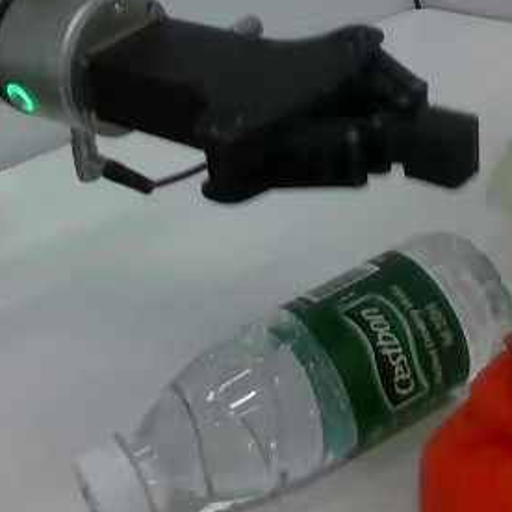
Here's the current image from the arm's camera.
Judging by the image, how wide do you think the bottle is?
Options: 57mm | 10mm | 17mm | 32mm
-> 57mm
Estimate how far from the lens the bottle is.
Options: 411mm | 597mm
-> 411mm
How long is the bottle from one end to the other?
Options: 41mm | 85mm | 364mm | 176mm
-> 176mm
